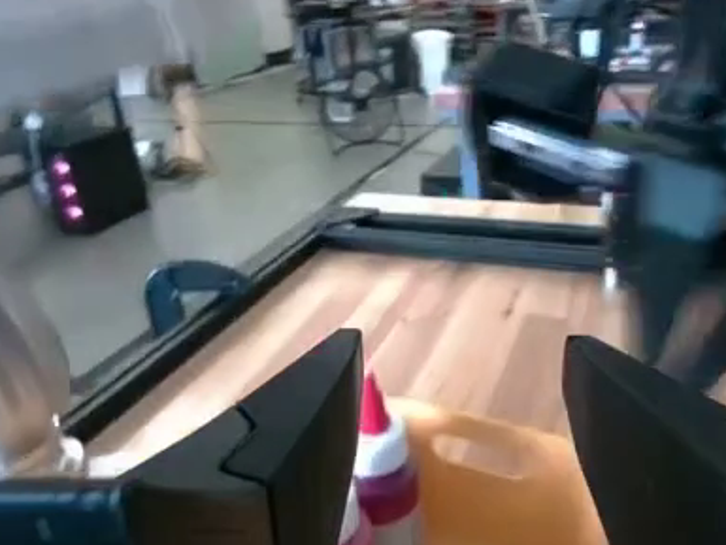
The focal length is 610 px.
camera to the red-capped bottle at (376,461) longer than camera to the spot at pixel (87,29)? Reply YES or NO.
YES
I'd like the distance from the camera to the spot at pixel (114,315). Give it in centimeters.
259.5 cm or so.
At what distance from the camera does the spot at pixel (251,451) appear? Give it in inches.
Around 2.6 in.
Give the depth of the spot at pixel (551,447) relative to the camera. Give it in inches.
Roughly 10.3 in.
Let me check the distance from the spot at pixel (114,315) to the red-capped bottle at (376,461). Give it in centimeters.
Around 255.6 cm, point to point.
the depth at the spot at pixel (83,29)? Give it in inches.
The camera is 5.2 in from the spot at pixel (83,29).
